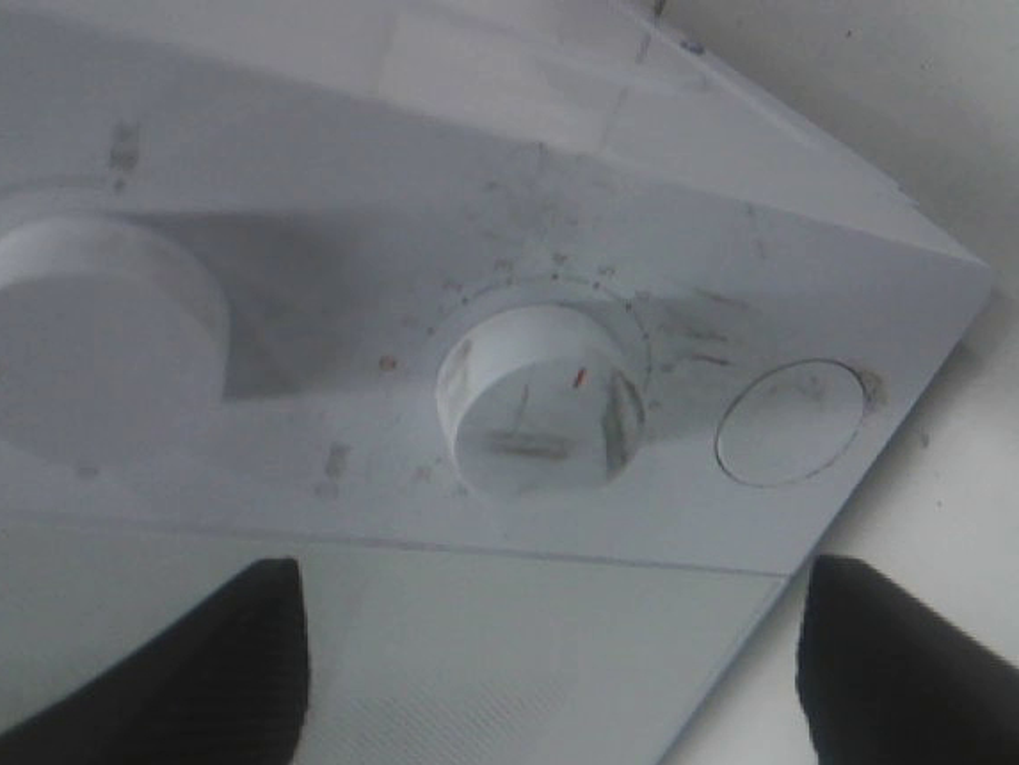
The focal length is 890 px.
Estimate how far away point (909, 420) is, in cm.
22.4
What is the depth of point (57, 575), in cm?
17.1
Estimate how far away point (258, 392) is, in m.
0.158
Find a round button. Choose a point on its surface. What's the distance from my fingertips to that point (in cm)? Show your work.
Where the fingertips would meet: pixel (550, 623), depth ≈ 12.0 cm
Round button: pixel (795, 418), depth ≈ 19.5 cm
Forward = object depth - fingertip depth = 19.5 - 12.0 = 7.5 cm
Right of the fingertips ≈ 5.4 cm
Down from the fingertips ≈ -2.5 cm
Distance = √(forward² + right² + down²) = √(7.5² + 5.4² + (-2.5)²) = 9.6 cm
